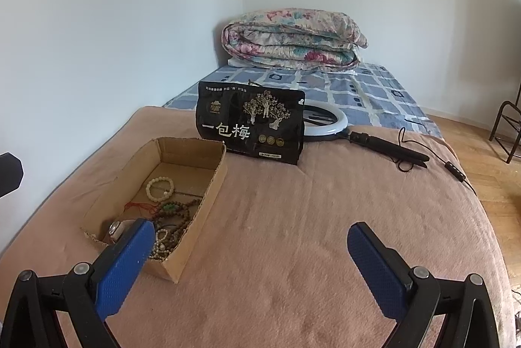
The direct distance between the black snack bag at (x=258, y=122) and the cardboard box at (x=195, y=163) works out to 154mm.
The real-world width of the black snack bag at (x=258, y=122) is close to 146mm.
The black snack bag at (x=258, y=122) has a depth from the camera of 473mm.
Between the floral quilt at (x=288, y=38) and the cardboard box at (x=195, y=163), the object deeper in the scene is the floral quilt.
